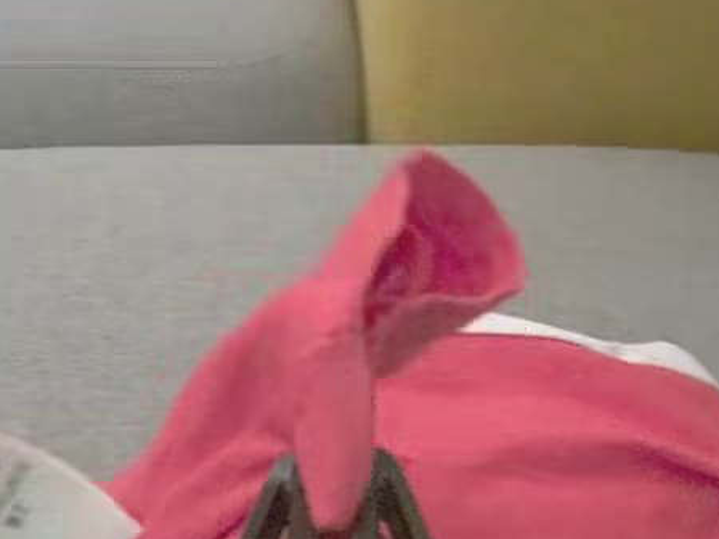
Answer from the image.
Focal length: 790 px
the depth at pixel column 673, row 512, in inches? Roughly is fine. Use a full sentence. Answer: The camera sees pixel column 673, row 512 at a depth of 10 inches.
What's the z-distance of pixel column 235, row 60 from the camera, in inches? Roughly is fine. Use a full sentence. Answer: By my estimate, pixel column 235, row 60 is 23 inches from the camera.
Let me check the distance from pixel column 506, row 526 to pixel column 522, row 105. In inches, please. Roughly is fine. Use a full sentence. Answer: As the crow flies, pixel column 506, row 526 to pixel column 522, row 105 is 15 inches.
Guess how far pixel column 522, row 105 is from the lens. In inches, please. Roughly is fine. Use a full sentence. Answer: The camera is separated from pixel column 522, row 105 by 22 inches.
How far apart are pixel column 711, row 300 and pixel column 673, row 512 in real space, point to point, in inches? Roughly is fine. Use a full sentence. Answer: The segment joining pixel column 711, row 300 and pixel column 673, row 512 has a length of 6 inches.
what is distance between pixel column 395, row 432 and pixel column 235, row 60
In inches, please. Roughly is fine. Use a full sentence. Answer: A string stretched from pixel column 395, row 432 to pixel column 235, row 60 would measure 16 inches.
